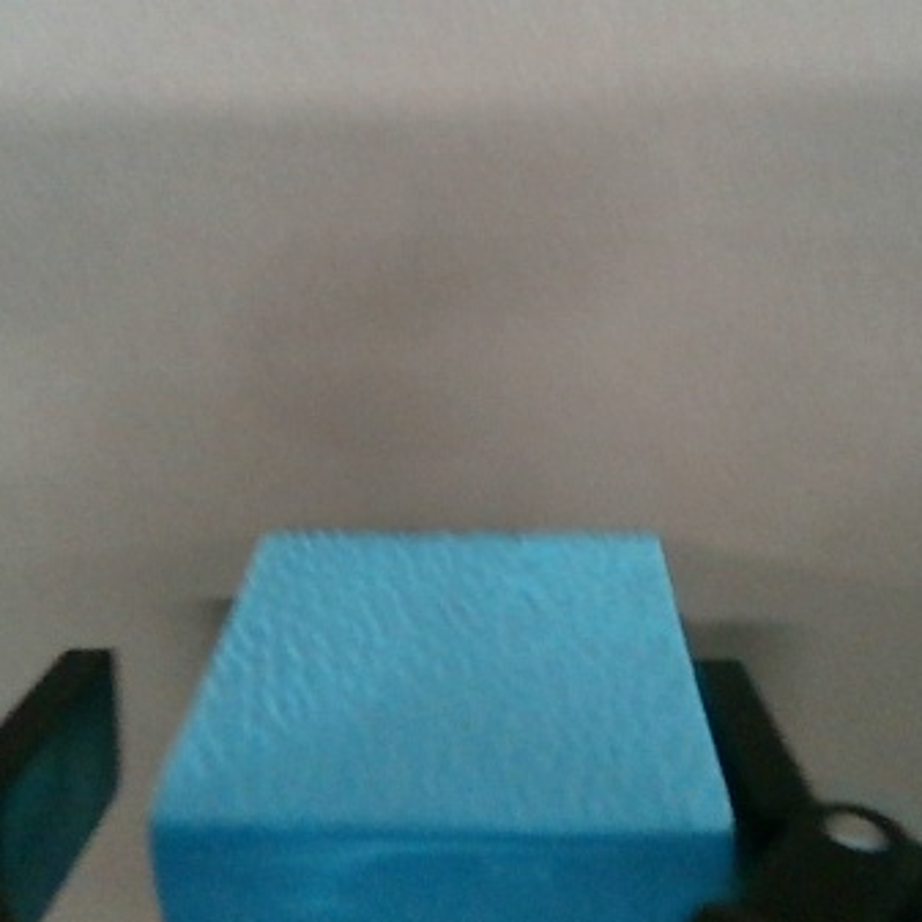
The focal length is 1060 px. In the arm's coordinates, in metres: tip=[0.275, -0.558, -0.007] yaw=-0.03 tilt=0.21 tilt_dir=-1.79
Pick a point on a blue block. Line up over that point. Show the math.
Blue block: at (447, 759)
Going straight down, the gripper lands at: (405, 708)
Gap right in the image ≈ 0.010 m
Gap up in the image ≈ 0.027 m (measured parallel to the ground, though from here the point appears below the landing spot)
Image right, in the arm's axes = (cos(yaw), sin(yaw)) = (cos(-0.03), sin(-0.03)) = (1.000, -0.030)
Image up, in the arm's axes = (-sin(yaw), cos(yaw)) = (0.030, 1.000)
Move = gap right * image right + gap up * image up = 0.010 * (1.000, -0.030) + 0.027 * (0.030, 1.000) = (0.011, 0.027) m
Goal = tip + move = (0.275, -0.558) + (0.011, 0.027) = (0.286, -0.531) m
Length of the move = sqrt(0.011^2 + 0.027^2) = 0.029 m
Already lined up (within 0.02 m)? 0.029 >= 0.02, so no
